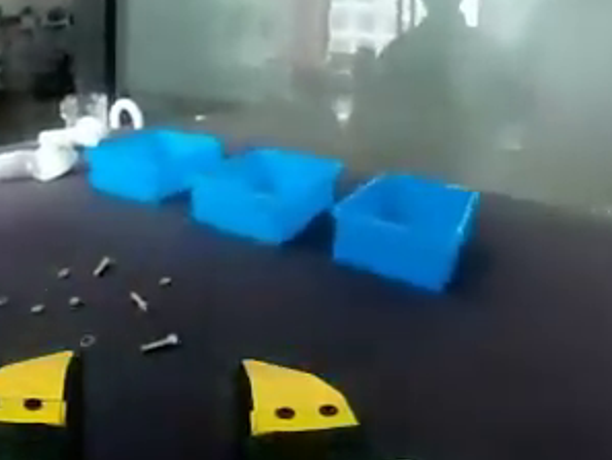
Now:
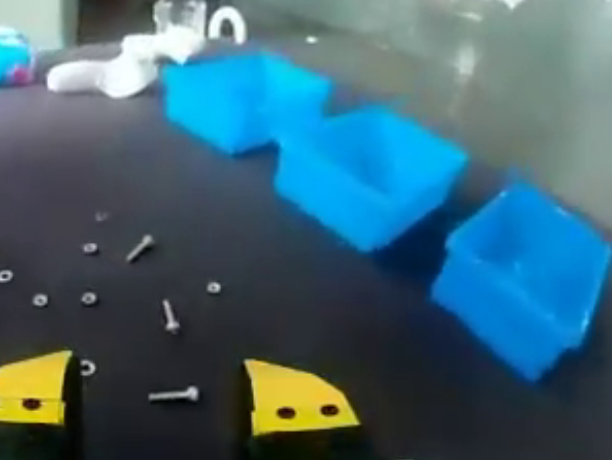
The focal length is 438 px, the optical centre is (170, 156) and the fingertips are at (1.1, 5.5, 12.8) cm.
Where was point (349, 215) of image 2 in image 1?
[258, 222]
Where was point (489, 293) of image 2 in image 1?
[376, 237]
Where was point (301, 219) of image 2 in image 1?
[223, 236]
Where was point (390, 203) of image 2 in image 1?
[287, 203]
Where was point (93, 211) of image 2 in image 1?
[53, 264]
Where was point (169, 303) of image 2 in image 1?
[137, 294]
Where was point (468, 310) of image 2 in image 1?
[366, 257]
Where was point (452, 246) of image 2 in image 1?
[338, 213]
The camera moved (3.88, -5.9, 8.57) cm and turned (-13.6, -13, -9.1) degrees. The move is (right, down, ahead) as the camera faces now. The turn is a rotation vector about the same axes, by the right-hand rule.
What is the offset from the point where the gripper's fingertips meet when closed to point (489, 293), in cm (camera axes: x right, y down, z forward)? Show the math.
Same point in image 1: (376, 237)
Lens distortion: too large to triangulate
Estimated depth ≈ 21.4 cm
Right of the camera ≈ 20.3 cm
Down from the camera ≈ 8.7 cm
Offset = (right, down, depth) − fingertips = (20.3, 8.7, 21.4) − (1.1, 5.5, 12.8) = (19.2, 3.2, 8.6) cm
Between the fingers? no
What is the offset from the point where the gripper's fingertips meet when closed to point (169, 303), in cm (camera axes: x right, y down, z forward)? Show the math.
Same point in image 1: (137, 294)
Lens distortion: small
Without the rotation = (137, 294) rotated by (13.6, 13, 9.1) degrees = (224, 187)
Parallax in y = 187 − 303 = -116 px
Pixels from centre = 187 − 156 = 31 px
Depth = (focal length × move down − pixels from centre × move ahead) ÷ parallax = (438 × (-5.9) − 31 × 8.57) ÷ (-116) = (-2584.2 − 265.67) ÷ (-116) = -2849.87 ÷ (-116) = 24.6 cm
Right of the camera ≈ 0.0 cm
Down from the camera ≈ 8.6 cm
Offset = (right, down, depth) − fingertips = (0.0, 8.6, 24.6) − (1.1, 5.5, 12.8) = (-1.1, 3.1, 11.8) cm
Between the fingers? no
